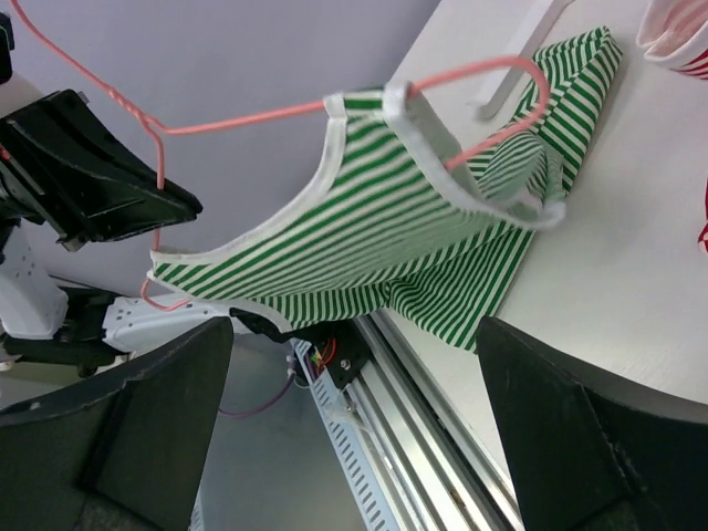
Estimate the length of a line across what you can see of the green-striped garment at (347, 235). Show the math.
Real size: about 38.6 cm
Opposite edges: (162, 282), (573, 178)
Size in the image = sqrt((573 - 162)^2 + (282 - 178)^2) = 424 px
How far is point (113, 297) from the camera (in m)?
0.568
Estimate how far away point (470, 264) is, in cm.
46.1
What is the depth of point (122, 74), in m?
0.629
